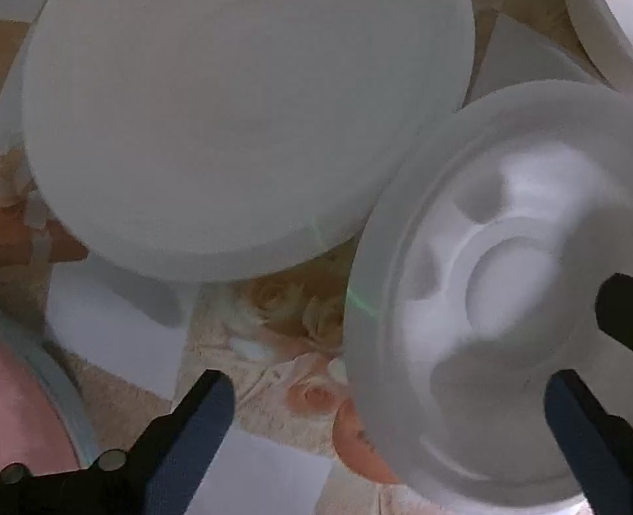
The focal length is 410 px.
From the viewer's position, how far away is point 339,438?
15.2 cm

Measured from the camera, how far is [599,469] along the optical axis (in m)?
0.060

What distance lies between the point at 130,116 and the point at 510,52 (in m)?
0.154

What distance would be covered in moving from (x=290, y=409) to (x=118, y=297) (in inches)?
3.20

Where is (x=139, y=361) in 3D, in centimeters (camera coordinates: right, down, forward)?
(-7.3, 4.1, 15.1)

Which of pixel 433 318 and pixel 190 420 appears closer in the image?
pixel 190 420

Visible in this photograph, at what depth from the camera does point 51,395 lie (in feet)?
0.481

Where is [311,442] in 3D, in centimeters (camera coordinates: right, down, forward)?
(-0.4, 7.4, 15.2)

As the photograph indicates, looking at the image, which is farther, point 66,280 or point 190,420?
point 66,280

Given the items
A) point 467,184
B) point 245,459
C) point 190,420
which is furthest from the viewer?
point 245,459

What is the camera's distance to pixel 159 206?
5.67 inches

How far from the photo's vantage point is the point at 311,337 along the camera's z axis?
149mm

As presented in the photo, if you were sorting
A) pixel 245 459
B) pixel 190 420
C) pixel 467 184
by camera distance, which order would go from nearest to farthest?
pixel 190 420, pixel 467 184, pixel 245 459

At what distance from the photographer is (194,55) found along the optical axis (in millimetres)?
140

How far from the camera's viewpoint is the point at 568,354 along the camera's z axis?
0.465 feet

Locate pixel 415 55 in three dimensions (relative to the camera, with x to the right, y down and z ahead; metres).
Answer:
(0.035, -0.076, 0.136)

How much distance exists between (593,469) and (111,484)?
0.330 feet

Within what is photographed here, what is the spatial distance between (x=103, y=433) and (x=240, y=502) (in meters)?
0.069

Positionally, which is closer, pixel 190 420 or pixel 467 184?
pixel 190 420

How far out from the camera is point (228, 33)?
140mm

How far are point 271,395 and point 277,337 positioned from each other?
0.078 feet

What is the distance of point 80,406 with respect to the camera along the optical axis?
0.152 metres

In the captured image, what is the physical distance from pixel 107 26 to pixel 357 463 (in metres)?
0.214
